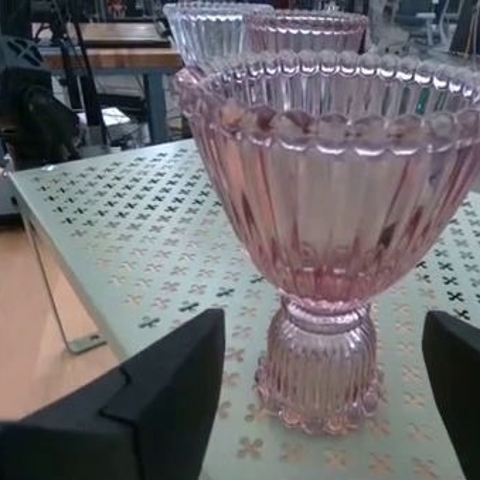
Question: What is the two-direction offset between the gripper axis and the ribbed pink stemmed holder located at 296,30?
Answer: 0.6 cm left / 8.0 cm up

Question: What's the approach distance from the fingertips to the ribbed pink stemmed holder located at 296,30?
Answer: 16.2 cm

